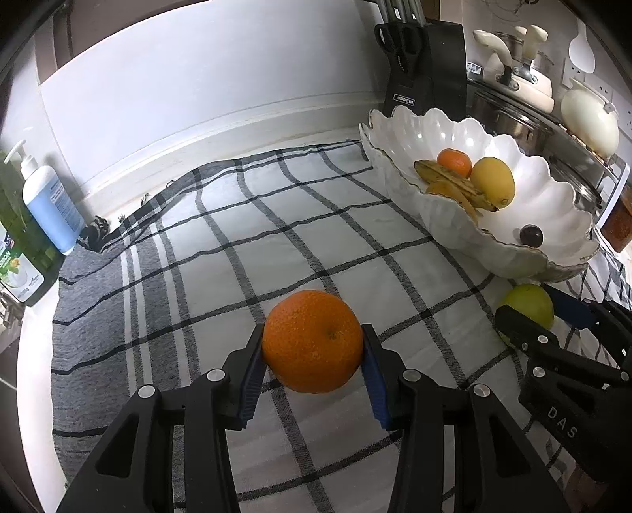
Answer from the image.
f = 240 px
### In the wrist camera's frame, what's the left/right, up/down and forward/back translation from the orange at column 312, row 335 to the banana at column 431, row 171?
5.0 inches to the right, 5.1 inches up, 5.1 inches forward

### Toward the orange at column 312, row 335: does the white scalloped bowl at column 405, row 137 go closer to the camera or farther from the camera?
Closer

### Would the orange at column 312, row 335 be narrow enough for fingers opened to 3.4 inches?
Yes

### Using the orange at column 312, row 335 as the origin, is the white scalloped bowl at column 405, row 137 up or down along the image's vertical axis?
Up

